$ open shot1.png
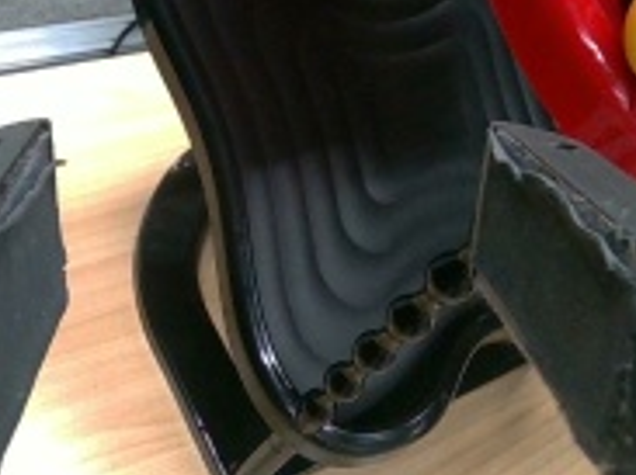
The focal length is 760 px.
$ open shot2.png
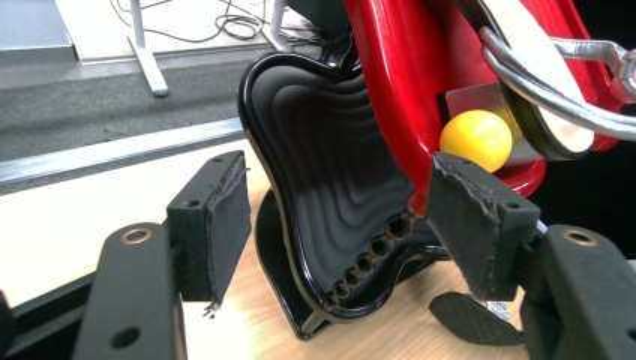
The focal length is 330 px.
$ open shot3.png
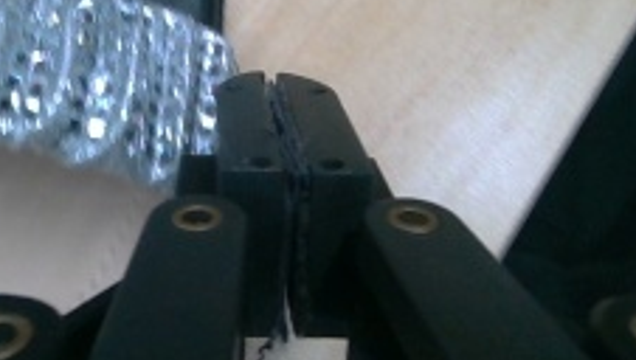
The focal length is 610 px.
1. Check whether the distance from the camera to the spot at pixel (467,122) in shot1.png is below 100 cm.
yes
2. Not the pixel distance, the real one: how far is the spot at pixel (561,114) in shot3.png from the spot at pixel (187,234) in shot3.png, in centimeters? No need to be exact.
12 cm or so.
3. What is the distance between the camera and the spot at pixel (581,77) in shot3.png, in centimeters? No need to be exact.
Looks like 16 cm.
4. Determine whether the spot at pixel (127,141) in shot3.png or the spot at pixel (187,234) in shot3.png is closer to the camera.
The spot at pixel (187,234) in shot3.png is closer to the camera.
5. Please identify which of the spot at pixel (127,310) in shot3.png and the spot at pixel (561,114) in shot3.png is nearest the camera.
The spot at pixel (127,310) in shot3.png.
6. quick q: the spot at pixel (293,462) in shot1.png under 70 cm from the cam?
yes
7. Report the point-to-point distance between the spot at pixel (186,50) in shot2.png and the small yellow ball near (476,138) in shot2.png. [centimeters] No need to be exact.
That's roughly 188 cm.
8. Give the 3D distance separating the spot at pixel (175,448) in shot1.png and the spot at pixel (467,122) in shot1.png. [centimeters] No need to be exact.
I'd say 25 cm.
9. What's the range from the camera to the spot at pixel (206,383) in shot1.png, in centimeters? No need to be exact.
Maybe 43 cm.
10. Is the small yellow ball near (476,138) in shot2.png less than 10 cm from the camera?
no
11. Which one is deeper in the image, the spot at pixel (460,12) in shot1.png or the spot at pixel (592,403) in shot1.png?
The spot at pixel (460,12) in shot1.png.
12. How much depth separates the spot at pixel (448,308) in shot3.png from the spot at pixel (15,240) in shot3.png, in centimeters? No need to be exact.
About 5 cm further away.
